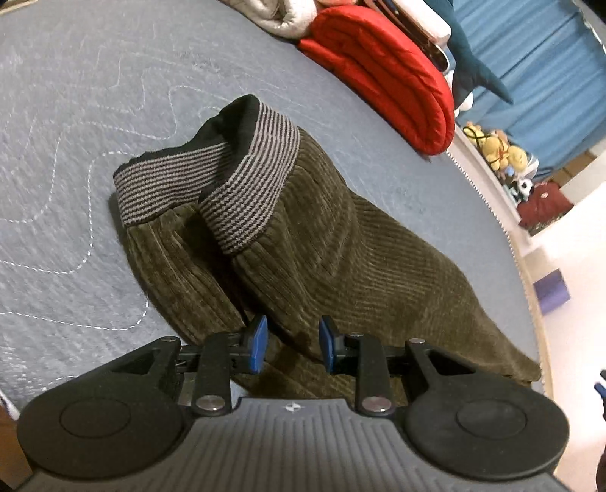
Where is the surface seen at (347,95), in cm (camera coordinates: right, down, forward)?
(14.8, -44.8, 70.8)

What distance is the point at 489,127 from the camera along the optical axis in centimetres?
154.8

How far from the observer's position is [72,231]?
5.87 inches

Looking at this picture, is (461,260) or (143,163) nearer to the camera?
(143,163)

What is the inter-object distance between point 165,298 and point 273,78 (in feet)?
1.56

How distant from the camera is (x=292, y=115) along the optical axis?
0.42m

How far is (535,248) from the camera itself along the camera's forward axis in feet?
4.36

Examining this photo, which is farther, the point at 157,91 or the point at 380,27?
the point at 380,27

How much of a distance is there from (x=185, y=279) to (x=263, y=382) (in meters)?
0.08

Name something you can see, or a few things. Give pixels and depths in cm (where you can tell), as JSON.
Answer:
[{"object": "grey quilted bed", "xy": [95, 95], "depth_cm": 20.8}, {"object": "pants", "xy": [341, 265]}, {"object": "grey-and-black striped waistband", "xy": [246, 189], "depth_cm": 15.0}]

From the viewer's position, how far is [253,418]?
0.06m

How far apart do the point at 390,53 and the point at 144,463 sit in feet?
3.01

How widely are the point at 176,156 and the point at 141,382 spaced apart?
153 millimetres

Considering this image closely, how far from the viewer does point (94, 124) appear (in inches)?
7.65

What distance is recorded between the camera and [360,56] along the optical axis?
2.271 feet

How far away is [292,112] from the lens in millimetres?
427

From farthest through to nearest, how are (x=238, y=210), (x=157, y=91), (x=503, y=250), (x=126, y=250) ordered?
(x=503, y=250), (x=157, y=91), (x=126, y=250), (x=238, y=210)

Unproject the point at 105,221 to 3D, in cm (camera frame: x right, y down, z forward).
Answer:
(-13.8, -2.2, 16.9)
